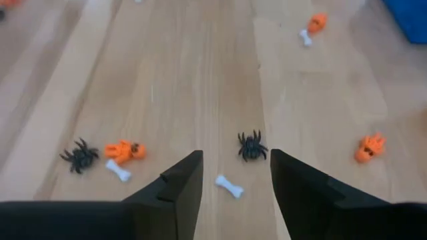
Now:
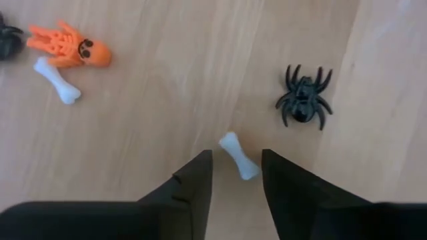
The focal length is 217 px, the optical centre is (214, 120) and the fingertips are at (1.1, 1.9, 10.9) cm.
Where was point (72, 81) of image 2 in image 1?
[126, 169]
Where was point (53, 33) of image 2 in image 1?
[117, 145]
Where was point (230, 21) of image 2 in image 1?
[204, 118]
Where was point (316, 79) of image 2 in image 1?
[254, 136]
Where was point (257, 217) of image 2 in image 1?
[251, 223]
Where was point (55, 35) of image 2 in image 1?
[118, 145]
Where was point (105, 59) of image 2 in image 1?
[143, 153]
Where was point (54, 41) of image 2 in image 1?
[118, 148]
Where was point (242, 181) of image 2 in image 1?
[235, 199]
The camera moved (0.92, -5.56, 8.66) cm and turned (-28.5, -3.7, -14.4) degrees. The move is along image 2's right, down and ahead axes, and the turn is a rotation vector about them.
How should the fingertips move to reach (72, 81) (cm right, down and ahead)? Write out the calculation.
In image 1: (126, 169)
Lens distortion: small
With the camera's turn undone = (126, 169) rotated by (28.5, 3.7, 14.4) degrees = (143, 37)
Disparity in x = 143 - 72 = 71 px
Pixels from centre = 143 - 214 = -71 px
Depth = (focal length * move right - pixels from centre * move ahead) / disparity = (217 * 0.92 - (-71) * 8.66) / 71 = (199.64 - (-614.86)) / 71 = 814.5 / 71 = 11.5 cm
Right of the camera = (x - centre x) * depth / focal length = (72 - 214) * 11.5 / 217 = -7.5 cm
Down from the camera = (y - centre y) * depth / focal length = (81 - 120) * 11.5 / 217 = -2.1 cm
From the fingertips = (right, down, depth) - fingertips = (-7.5, -2.1, 11.5) - (1.1, 1.9, 10.9) = (-8.6, -4.0, 0.6) cm
Between the fingers? no
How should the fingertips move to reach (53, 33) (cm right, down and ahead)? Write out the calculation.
In image 1: (117, 145)
Lens distortion: small
With the camera's turn undone = (117, 145) rotated by (28.5, 3.7, 14.4) degrees = (136, 8)
Disparity in x = 136 - 53 = 83 px
Pixels from centre = 136 - 214 = -78 px
Depth = (focal length * move right - pixels from centre * move ahead) / disparity = (217 * 0.92 - (-78) * 8.66) / 83 = (199.64 - (-675.48)) / 83 = 875.12 / 83 = 10.5 cm
Right of the camera = (x - centre x) * depth / focal length = (53 - 214) * 10.5 / 217 = -7.8 cm
Down from the camera = (y - centre y) * depth / focal length = (33 - 120) * 10.5 / 217 = -4.2 cm
From the fingertips = (right, down, depth) - fingertips = (-7.8, -4.2, 10.5) - (1.1, 1.9, 10.9) = (-8.9, -6.1, -0.4) cm
Between the fingers? no
